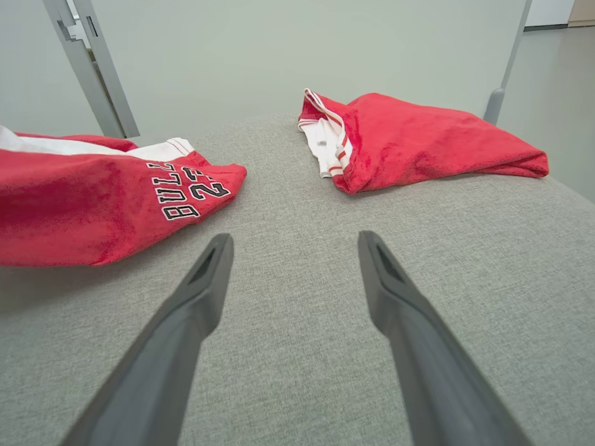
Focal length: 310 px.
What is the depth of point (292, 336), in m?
0.18
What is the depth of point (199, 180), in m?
0.26
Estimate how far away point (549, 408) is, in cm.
15.2
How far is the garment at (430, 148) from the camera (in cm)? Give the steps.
Actual size ≈ 23.6 cm
Opposite edges: (307, 139), (545, 157)
Apparent size = √((545 − 307)² + (157 − 139)²) = 239 px
Depth = focal length × actual size / apparent size = 310 × 23.6 / 239 = 30.6 cm
